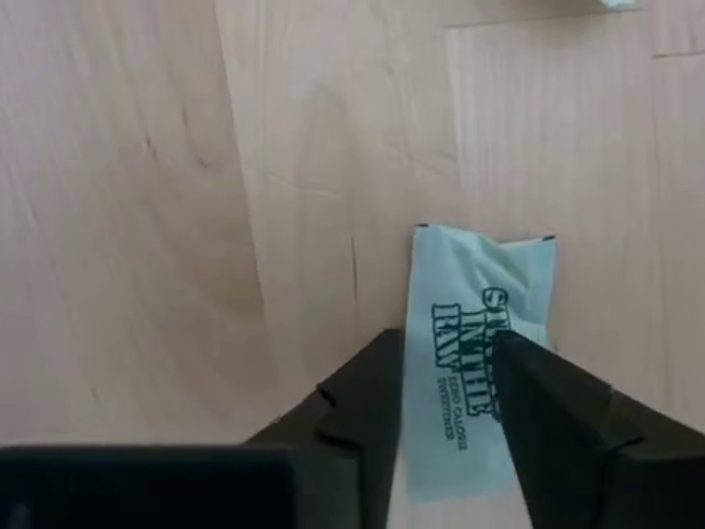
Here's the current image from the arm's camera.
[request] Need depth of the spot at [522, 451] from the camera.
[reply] The camera is separated from the spot at [522, 451] by 8.4 cm.
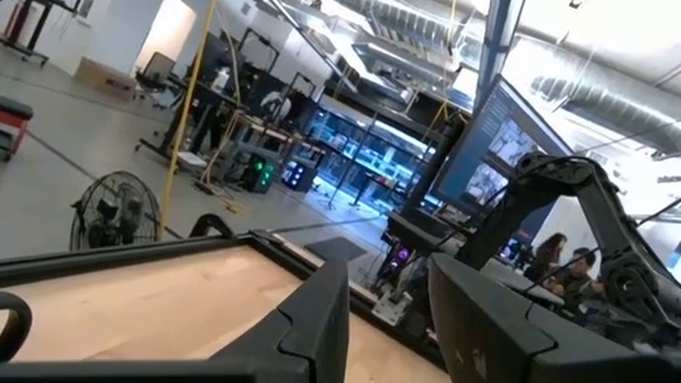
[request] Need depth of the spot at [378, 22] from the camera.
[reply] The camera is separated from the spot at [378, 22] by 453.2 cm.
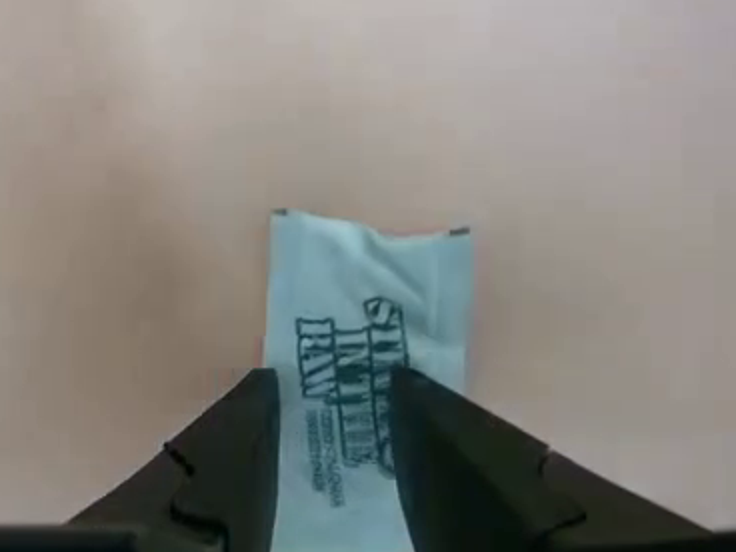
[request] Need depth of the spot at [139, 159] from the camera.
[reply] The camera is separated from the spot at [139, 159] by 10.4 cm.
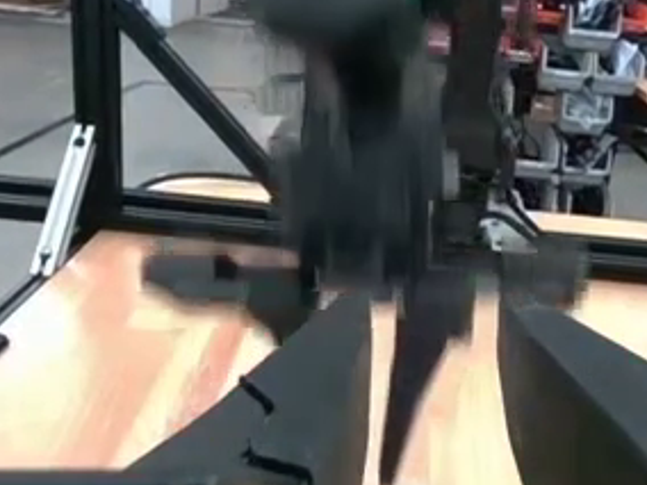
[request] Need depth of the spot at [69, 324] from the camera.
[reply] The camera is separated from the spot at [69, 324] by 58.2 cm.
